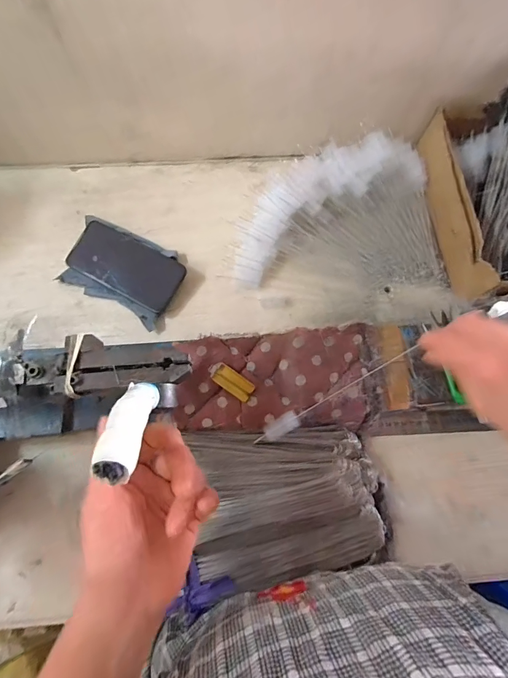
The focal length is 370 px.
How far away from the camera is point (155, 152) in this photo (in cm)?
54.8

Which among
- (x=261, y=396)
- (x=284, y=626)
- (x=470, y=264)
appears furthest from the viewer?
(x=470, y=264)

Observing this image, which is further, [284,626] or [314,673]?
[284,626]

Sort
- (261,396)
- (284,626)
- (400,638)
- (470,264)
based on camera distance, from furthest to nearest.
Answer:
1. (470,264)
2. (261,396)
3. (284,626)
4. (400,638)

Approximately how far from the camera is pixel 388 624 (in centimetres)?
25.1

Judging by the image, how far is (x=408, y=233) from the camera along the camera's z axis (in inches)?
20.86

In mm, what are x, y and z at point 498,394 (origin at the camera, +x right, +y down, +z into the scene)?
(171, 38, 261)

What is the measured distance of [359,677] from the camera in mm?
224

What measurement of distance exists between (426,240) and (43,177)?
589 millimetres

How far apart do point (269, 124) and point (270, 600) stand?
588mm

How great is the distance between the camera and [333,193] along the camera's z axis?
526 mm

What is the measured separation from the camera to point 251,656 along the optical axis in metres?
0.250

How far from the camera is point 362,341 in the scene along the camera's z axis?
448 millimetres

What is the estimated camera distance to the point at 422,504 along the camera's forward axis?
1.495 feet

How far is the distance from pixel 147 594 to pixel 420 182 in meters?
0.597

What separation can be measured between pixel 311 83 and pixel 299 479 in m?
0.515

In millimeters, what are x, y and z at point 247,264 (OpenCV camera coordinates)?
(-10, -109, 516)

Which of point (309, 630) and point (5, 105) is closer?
point (309, 630)

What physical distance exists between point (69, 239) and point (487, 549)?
0.690 m

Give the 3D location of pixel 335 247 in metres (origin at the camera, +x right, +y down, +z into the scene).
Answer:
(0.118, -0.135, 0.526)

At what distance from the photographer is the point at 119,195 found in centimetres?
57.4

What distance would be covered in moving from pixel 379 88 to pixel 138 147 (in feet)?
1.174
